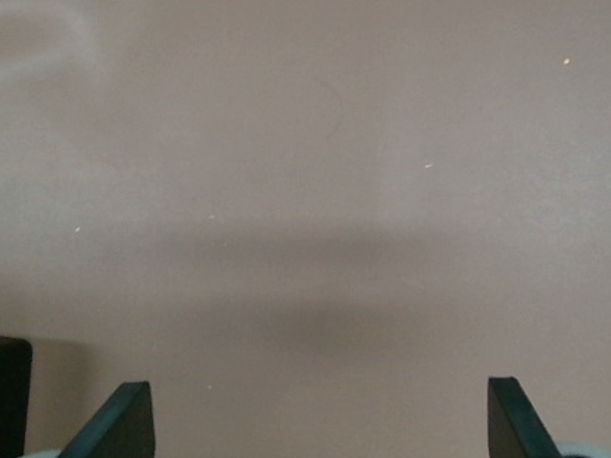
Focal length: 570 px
Q1. Between the surface at (298, 143) and the surface at (209, 224), how far is it?
1. 0.03 meters
2. 0.07 meters
3. 0.11 meters
4. 0.05 meters
A1. 3. 0.11 meters

Q2. please estimate depth for the surface at (155, 223)
1. 2.24 meters
2. 1.11 meters
3. 0.27 meters
4. 0.55 meters
A2. 4. 0.55 meters

Q3. Depth-wise, which is further back, the surface at (165, 174) or the surface at (502, 226)?
1. the surface at (502, 226)
2. the surface at (165, 174)
A3. 2. the surface at (165, 174)

Q4. From this vantage point, how far off is the surface at (231, 349)?
1. 0.32 meters
2. 0.54 meters
3. 0.11 meters
4. 0.19 meters
A4. 2. 0.54 meters

Q5. From the camera, how far is the surface at (298, 143)?
1. 4.86 meters
2. 0.52 meters
3. 2.30 meters
4. 1.09 meters
A5. 2. 0.52 meters

